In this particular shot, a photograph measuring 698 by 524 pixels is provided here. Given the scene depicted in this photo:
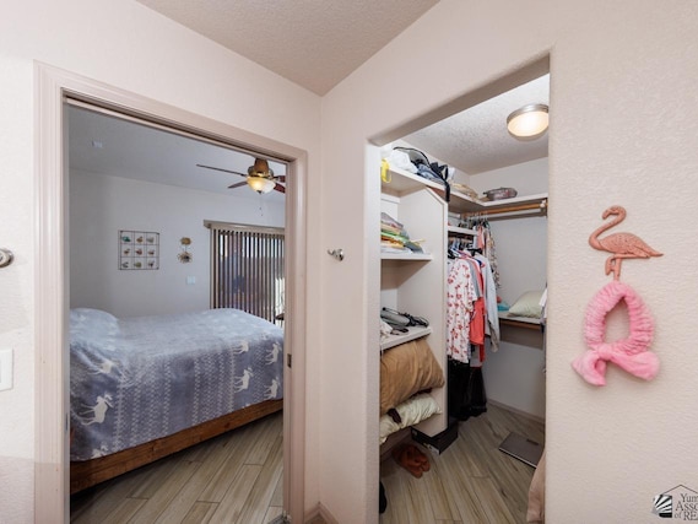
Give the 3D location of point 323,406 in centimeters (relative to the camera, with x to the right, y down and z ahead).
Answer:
(-15, 82, 152)

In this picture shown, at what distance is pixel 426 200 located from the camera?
2023mm

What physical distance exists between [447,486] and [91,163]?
4702mm

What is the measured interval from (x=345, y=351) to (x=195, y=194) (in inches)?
160

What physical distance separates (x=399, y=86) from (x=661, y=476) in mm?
1407

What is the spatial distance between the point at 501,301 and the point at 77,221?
5.14 m

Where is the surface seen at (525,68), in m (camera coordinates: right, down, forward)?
(0.52, -0.57, 0.79)

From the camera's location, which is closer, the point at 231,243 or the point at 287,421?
the point at 287,421

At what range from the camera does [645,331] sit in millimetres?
567

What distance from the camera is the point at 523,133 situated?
149 centimetres

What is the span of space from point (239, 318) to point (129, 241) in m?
2.08

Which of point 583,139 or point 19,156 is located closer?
point 583,139

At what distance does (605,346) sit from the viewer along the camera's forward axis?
61 cm

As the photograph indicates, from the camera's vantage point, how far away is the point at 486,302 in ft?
7.27

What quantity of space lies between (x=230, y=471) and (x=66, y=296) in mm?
1737

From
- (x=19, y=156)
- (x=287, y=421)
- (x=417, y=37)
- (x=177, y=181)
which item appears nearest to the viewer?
(x=19, y=156)

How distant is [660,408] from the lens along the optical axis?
570 mm

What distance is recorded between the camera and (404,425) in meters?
1.73

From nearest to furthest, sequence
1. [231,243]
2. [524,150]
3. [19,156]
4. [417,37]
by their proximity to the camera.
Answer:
[19,156]
[417,37]
[524,150]
[231,243]

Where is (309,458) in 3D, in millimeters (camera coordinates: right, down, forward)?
(-219, 1094, 1497)

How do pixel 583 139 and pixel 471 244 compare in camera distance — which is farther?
pixel 471 244

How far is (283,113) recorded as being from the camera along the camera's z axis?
138 cm

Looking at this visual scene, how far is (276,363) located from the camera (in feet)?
8.28
